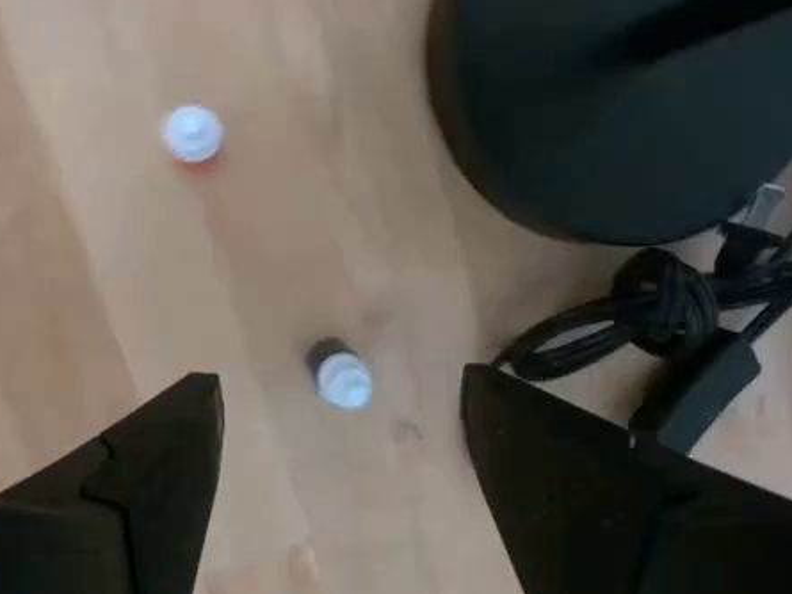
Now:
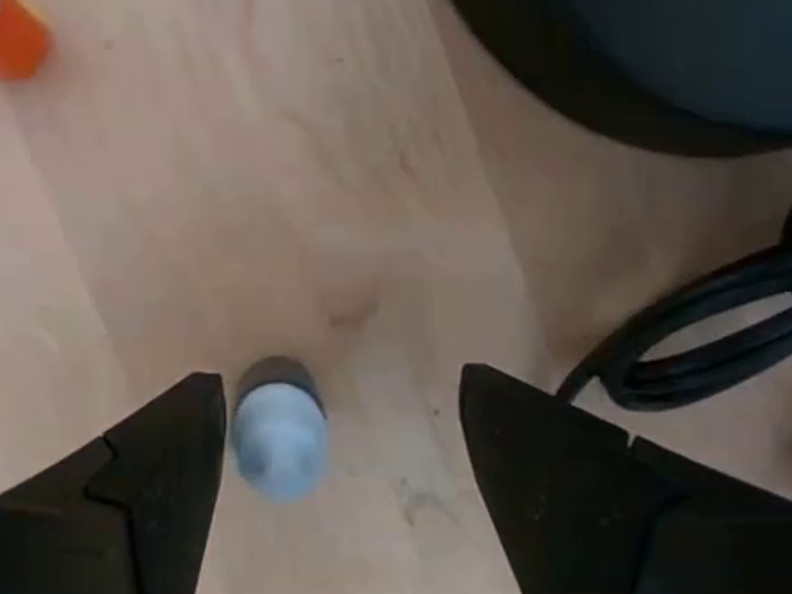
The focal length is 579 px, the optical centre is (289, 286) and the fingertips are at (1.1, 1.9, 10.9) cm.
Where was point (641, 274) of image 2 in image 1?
[536, 304]
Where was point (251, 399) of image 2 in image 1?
[329, 360]
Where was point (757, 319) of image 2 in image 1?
[593, 331]
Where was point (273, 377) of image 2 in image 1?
[338, 349]
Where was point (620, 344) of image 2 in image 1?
[523, 342]
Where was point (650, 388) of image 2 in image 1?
[536, 368]
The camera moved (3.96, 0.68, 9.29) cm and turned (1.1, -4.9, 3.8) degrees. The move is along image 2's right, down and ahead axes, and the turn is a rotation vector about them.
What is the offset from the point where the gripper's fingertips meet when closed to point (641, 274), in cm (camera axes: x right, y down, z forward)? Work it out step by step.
Match in image 1: (536, 304)
Lens distortion: small
With the camera's turn undone = (536, 304) rotated by (-1.1, 4.9, -3.8) degrees = (598, 297)
Shift in x = 598 - 641 = -43 px
Pixels from centre = 598 - 289 = 309 px
Depth = (focal length * move right - pixels from centre * move ahead) / shift = (579 * 3.96 - 309 * 9.29) / (-43) = (2292.84 - 2870.61) / (-43) = -577.77 / (-43) = 13.4 cm
Right of the camera = (x - centre x) * depth / focal length = (641 - 289) * 13.4 / 579 = 8.1 cm
Down from the camera = (y - centre y) * depth / focal length = (274 - 286) * 13.4 / 579 = -0.3 cm
Offset = (right, down, depth) - fingertips = (8.1, -0.3, 13.4) - (1.1, 1.9, 10.9) = (7.0, -2.2, 2.5) cm
Between the fingers? no
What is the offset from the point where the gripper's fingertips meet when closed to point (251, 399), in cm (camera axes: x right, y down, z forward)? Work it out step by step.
Match in image 1: (329, 360)
Lens distortion: small
With the camera's turn undone = (329, 360) rotated by (-1.1, 4.9, -3.8) degrees = (385, 368)
Shift in x = 385 - 251 = 134 px
Pixels from centre = 385 - 289 = 96 px
Depth = (focal length * move right - pixels from centre * move ahead) / shift = (579 * 3.96 - 96 * 9.29) / 134 = (2292.84 - 891.84) / 134 = 1401 / 134 = 10.5 cm
Right of the camera = (x - centre x) * depth / focal length = (251 - 289) * 10.5 / 579 = -0.7 cm
Down from the camera = (y - centre y) * depth / focal length = (399 - 286) * 10.5 / 579 = 2.0 cm
Offset = (right, down, depth) - fingertips = (-0.7, 2.0, 10.5) - (1.1, 1.9, 10.9) = (-1.8, 0.1, -0.4) cm
Between the fingers? yes
